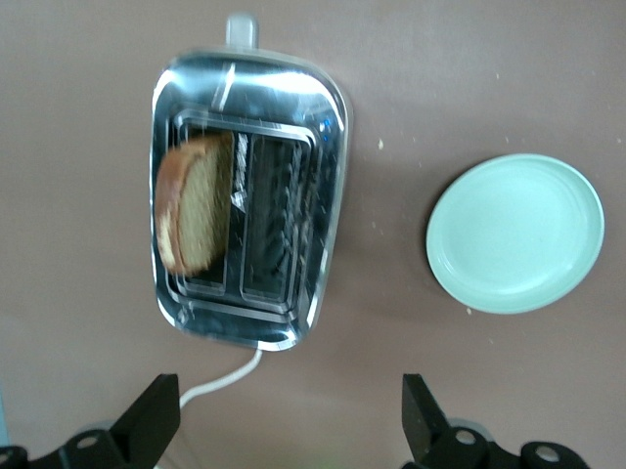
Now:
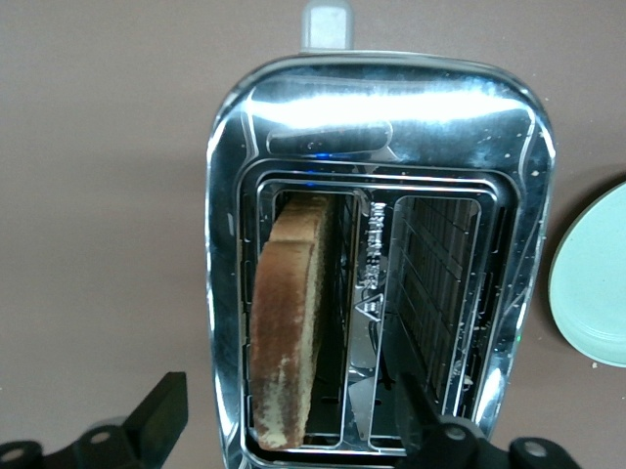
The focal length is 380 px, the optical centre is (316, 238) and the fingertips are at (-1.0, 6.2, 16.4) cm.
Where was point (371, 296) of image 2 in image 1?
[237, 190]
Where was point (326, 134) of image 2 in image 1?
[214, 94]
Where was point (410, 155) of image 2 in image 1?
[258, 112]
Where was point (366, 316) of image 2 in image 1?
[236, 205]
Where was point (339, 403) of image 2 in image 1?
[223, 262]
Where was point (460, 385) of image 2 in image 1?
[294, 259]
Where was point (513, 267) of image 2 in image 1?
[319, 184]
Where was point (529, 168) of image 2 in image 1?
[326, 127]
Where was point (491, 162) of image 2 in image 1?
[303, 121]
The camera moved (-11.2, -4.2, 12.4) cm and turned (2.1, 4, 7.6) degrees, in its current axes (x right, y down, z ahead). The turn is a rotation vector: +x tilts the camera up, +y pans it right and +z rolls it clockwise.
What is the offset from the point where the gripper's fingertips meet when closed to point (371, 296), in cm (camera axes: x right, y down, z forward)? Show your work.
In image 1: (237, 190)
Lens distortion: small
With the camera's turn undone = (237, 190) rotated by (-2.1, -4, -7.6) degrees = (204, 216)
Shift in x = 204 - 371 = -167 px
Pixels from centre = 204 - 316 = -112 px
Depth = (focal length * move right - pixels from centre * move ahead) / shift = (380 * (-11.2) - (-112) * 12.4) / (-167) = (-4256 - (-1388.8)) / (-167) = -2867.2 / (-167) = 17.2 cm
Right of the camera = (x - centre x) * depth / focal length = (371 - 316) * 17.2 / 380 = 2.5 cm
Down from the camera = (y - centre y) * depth / focal length = (296 - 238) * 17.2 / 380 = 2.6 cm
From the fingertips = (right, down, depth) - fingertips = (2.5, 2.6, 17.2) - (-1.0, 6.2, 16.4) = (3.5, -3.6, 0.8) cm
Between the fingers? no
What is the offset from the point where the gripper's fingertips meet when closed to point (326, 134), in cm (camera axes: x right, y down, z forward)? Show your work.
In image 1: (214, 94)
Lens distortion: small
With the camera's turn undone = (214, 94) rotated by (-2.1, -4, -7.6) degrees = (169, 123)
Shift in x = 169 - 326 = -157 px
Pixels from centre = 169 - 316 = -147 px
Depth = (focal length * move right - pixels from centre * move ahead) / shift = (380 * (-11.2) - (-147) * 12.4) / (-157) = (-4256 - (-1822.8)) / (-157) = -2433.2 / (-157) = 15.5 cm
Right of the camera = (x - centre x) * depth / focal length = (326 - 316) * 15.5 / 380 = 0.4 cm
Down from the camera = (y - centre y) * depth / focal length = (134 - 238) * 15.5 / 380 = -4.2 cm
From the fingertips = (right, down, depth) - fingertips = (0.4, -4.2, 15.5) - (-1.0, 6.2, 16.4) = (1.4, -10.4, -0.9) cm
Between the fingers? no
